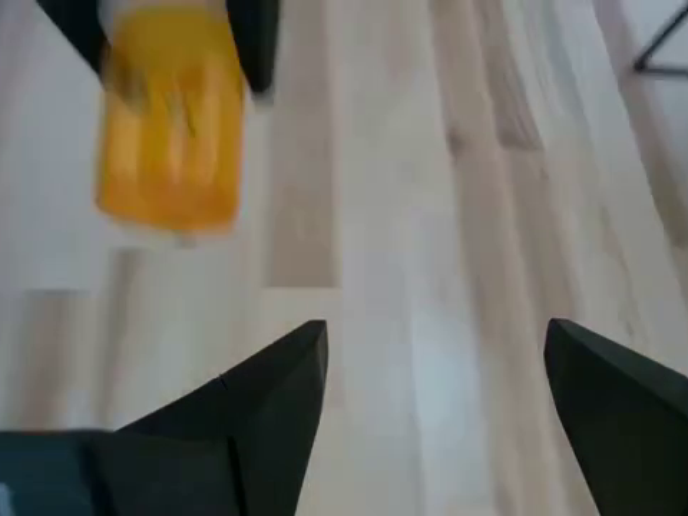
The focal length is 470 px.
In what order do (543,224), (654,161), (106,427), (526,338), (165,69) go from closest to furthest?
(165,69), (106,427), (526,338), (543,224), (654,161)

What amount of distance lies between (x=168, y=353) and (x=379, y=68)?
0.258 metres

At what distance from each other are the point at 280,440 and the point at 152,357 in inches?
8.58

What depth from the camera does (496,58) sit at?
387 millimetres

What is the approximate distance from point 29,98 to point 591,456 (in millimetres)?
372

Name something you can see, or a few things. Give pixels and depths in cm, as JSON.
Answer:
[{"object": "held bottle", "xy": [171, 136], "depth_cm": 12.8}]

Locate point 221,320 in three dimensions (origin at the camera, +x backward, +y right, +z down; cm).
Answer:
(-28.2, -7.1, 3.7)

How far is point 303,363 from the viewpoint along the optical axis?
86 mm

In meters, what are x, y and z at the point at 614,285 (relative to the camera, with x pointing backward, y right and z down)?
(-0.320, 0.199, 0.021)

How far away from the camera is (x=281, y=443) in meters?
0.077

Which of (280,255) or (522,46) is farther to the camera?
(522,46)

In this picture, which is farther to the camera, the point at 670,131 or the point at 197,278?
the point at 670,131

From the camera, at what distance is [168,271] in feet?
0.949

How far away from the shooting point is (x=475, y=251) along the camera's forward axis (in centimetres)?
31.8

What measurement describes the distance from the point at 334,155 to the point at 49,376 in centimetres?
21.4

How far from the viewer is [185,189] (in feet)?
0.417

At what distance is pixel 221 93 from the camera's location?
0.137 m

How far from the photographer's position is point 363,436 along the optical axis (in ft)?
0.874
